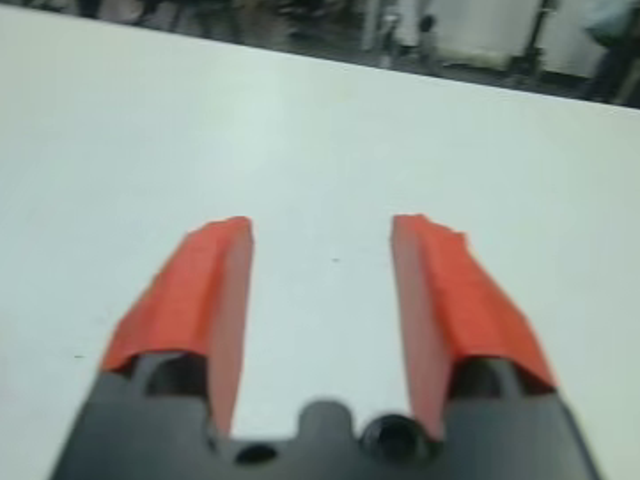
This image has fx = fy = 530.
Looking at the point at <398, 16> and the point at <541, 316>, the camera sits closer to the point at <541, 316>.
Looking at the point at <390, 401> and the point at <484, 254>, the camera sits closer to the point at <390, 401>.
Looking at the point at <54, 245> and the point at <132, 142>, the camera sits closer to the point at <54, 245>.
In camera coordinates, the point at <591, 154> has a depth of 47.1 centimetres.
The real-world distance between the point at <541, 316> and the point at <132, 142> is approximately 30.3 centimetres.
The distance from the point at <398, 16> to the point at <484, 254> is 248.0 centimetres.
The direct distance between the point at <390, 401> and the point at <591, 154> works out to 36.5 centimetres.
